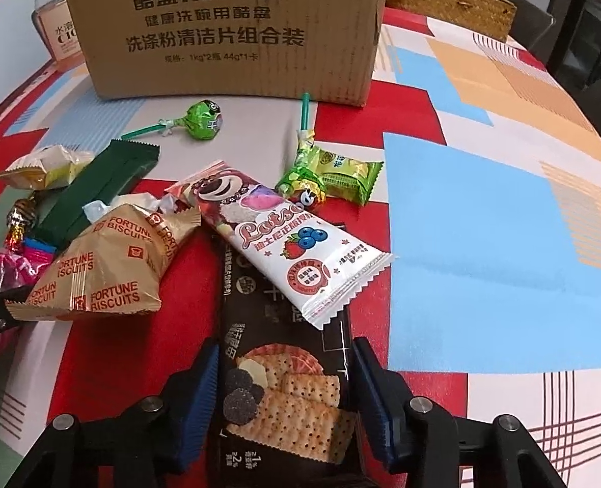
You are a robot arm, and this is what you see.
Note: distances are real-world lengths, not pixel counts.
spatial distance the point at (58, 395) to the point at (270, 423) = 10.6cm
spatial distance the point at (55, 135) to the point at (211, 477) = 29.5cm
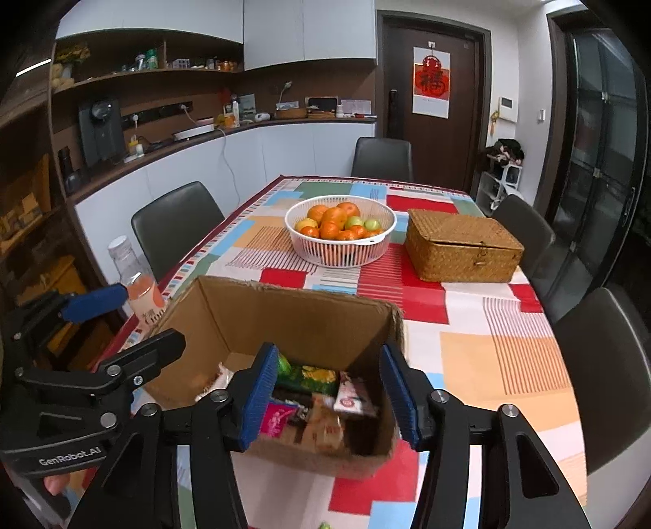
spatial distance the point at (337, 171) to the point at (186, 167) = 116.3cm
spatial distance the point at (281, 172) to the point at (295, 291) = 193.0cm
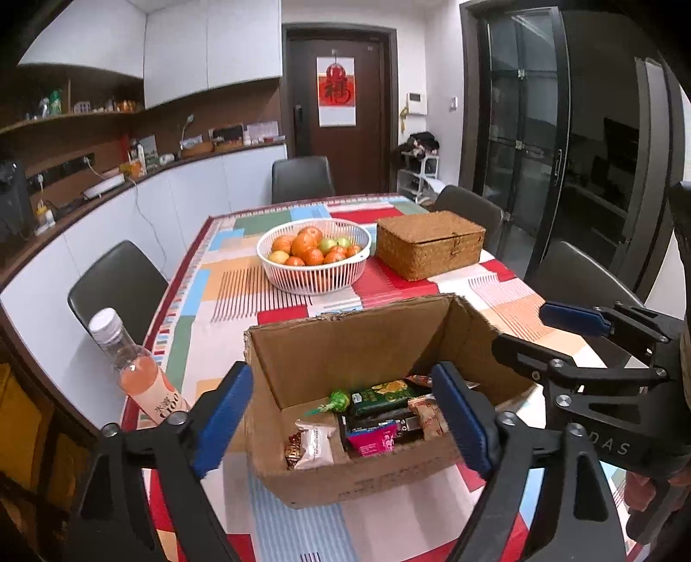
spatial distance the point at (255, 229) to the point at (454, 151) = 171.6cm
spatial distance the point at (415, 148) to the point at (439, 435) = 227.1cm
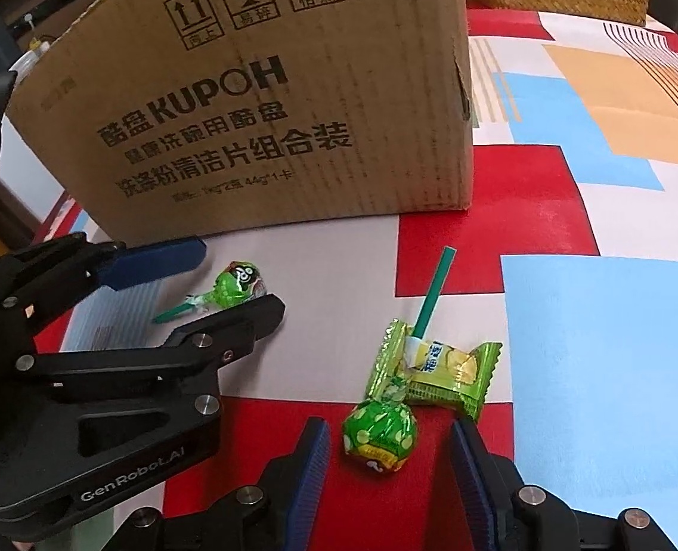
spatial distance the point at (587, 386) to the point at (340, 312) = 10.8cm
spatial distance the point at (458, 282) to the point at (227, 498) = 12.3cm
